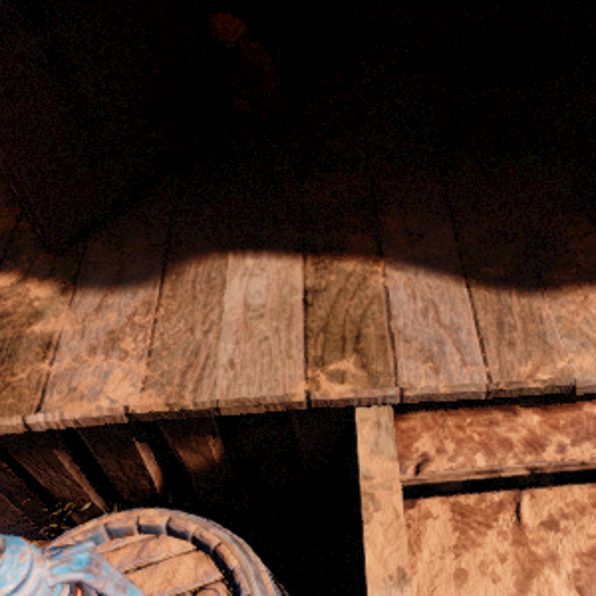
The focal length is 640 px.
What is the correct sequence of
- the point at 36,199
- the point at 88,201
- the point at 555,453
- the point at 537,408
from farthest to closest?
the point at 88,201, the point at 36,199, the point at 537,408, the point at 555,453

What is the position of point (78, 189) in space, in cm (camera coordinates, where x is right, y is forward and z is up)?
(-66, 222, 33)

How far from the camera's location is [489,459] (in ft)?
5.55

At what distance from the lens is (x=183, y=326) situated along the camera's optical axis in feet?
6.44

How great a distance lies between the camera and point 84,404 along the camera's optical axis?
181 cm

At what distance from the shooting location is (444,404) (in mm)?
1843

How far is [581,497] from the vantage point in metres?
1.76

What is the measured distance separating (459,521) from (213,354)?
863 millimetres

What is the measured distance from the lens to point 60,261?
7.32ft

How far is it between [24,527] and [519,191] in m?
2.17

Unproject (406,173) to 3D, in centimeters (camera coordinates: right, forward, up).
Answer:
(42, 239, 45)

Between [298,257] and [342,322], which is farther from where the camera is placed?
[298,257]

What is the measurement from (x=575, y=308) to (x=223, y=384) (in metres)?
1.07

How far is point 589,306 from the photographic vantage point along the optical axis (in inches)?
72.3

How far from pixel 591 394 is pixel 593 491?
0.98 feet

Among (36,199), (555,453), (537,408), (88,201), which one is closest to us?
(555,453)

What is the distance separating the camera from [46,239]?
7.35ft

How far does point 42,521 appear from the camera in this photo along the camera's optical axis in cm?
242

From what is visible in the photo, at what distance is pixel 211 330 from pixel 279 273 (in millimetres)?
292

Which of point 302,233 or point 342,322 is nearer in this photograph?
point 342,322

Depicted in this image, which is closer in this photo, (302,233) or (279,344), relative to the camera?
(279,344)

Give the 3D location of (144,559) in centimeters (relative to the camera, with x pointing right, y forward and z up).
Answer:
(-34, 150, -61)

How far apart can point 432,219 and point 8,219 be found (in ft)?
4.72
